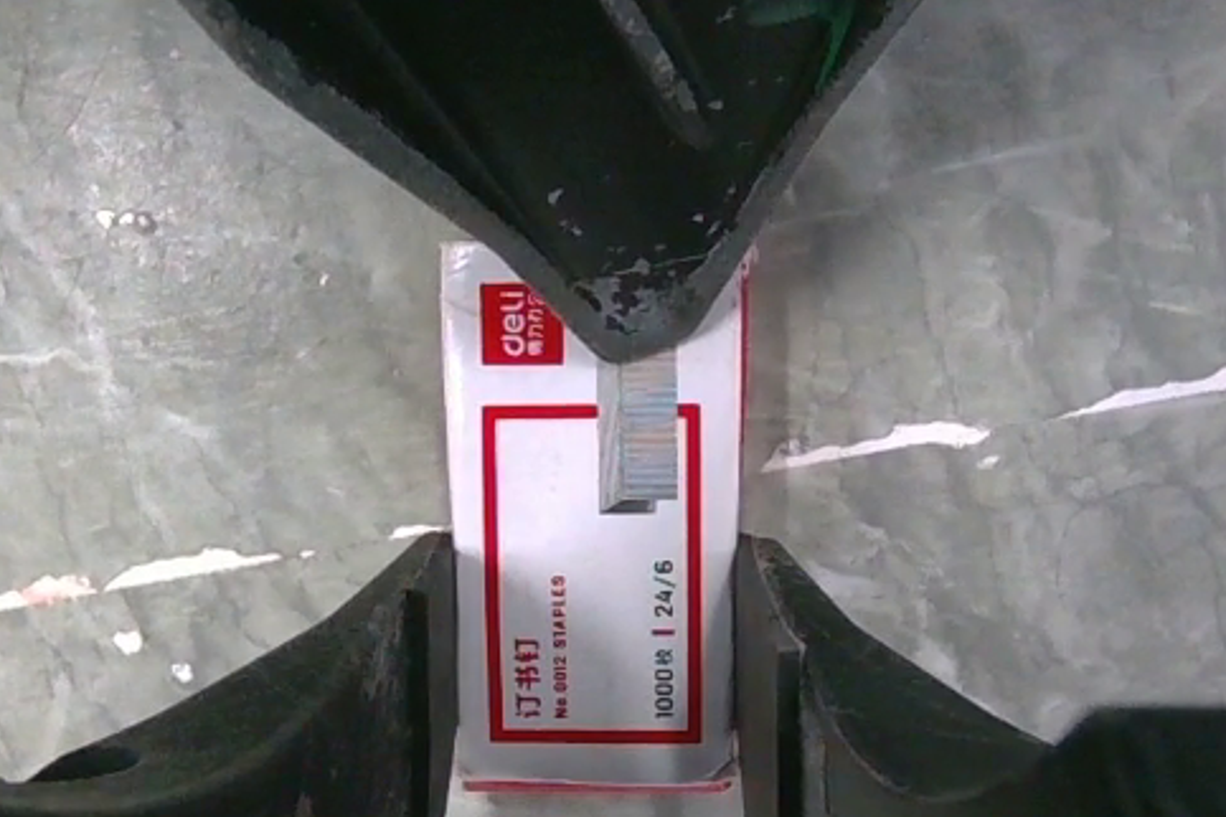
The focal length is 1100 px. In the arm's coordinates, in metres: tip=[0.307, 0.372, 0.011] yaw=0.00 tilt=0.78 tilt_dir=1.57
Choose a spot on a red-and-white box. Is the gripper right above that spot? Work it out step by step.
Red-and-white box: at (592, 592)
Where the gripper would land: (604, 561)
Gap right in the picture ~ -0.001 m
Gap up in the picture ~ -0.001 m
Picture right, in the arm's axes = (cos(yaw), sin(yaw)) = (cos(0.00), sin(0.00)) = (1.000, 0.000)
Picture up, in the arm's axes = (-sin(yaw), cos(yaw)) = (0.000, 1.000)
Move = gap right * picture right + gap up * picture up = -0.001 * (1.000, 0.000) + (-0.001) * (0.000, 1.000) = (-0.001, -0.001) m
New position = tip + move = (0.307, 0.372) + (-0.001, -0.001) = (0.306, 0.371) m
Distance to move = sqrt((-0.001)**2 + (-0.001)**2) = 0.001 m
Lined up (within 0.02 m)? 0.001 < 0.02, so yes
